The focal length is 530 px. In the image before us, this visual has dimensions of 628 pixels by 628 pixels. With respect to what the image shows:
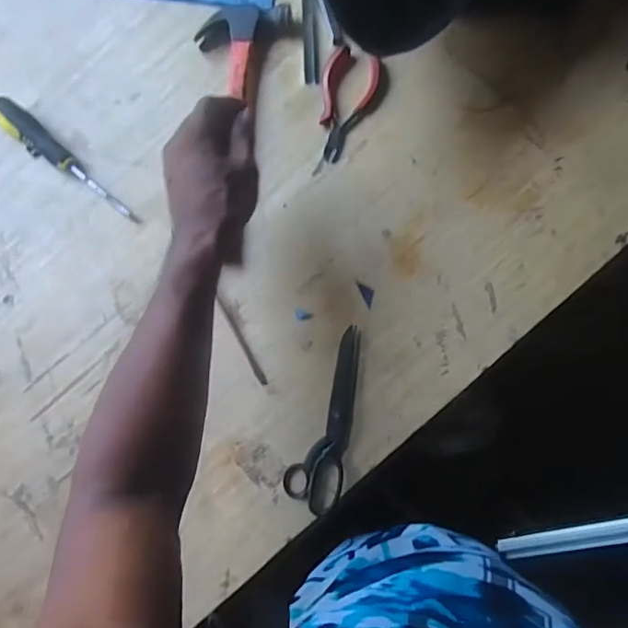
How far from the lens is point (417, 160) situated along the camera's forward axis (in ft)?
1.866

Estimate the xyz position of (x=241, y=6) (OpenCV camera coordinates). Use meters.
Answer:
(-0.076, -0.321, 0.571)

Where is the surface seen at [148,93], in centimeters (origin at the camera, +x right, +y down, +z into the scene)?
(-18.4, -24.4, 59.9)

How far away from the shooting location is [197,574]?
0.539 meters

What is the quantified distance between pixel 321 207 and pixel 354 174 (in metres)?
0.049

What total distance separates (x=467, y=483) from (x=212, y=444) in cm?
89.4

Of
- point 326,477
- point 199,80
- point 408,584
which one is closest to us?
point 408,584

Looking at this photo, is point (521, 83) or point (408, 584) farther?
point (521, 83)

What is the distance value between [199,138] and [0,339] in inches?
13.53

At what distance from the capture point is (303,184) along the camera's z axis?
0.574 meters

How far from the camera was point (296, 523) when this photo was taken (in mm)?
535

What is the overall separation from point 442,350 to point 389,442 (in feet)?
0.360

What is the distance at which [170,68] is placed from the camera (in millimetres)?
603

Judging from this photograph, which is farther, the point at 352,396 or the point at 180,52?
the point at 180,52

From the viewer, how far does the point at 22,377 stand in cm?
57.8

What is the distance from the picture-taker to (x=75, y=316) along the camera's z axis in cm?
58.5

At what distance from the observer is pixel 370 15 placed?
0.439 meters

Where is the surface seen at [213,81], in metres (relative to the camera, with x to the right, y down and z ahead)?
(-0.111, -0.255, 0.595)

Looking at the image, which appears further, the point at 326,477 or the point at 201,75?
the point at 201,75

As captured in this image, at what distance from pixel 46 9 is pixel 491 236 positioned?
0.560 meters

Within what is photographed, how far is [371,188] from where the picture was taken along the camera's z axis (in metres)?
0.567

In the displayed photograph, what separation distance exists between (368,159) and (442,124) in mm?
85

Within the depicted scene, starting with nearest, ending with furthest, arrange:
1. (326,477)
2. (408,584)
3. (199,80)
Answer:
1. (408,584)
2. (326,477)
3. (199,80)
